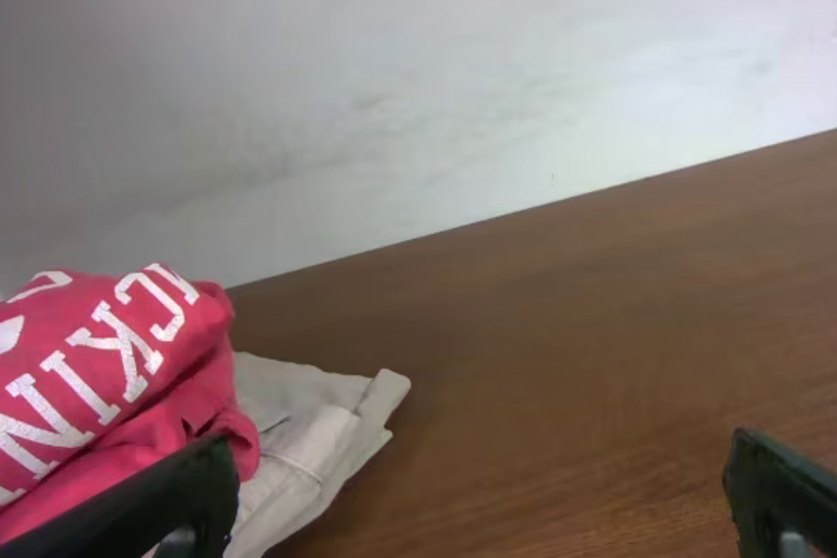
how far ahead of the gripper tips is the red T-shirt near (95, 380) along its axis 9.2cm
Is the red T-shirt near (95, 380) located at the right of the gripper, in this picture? Nope
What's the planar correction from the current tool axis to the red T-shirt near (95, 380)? 15.7cm to the left, 5.3cm down
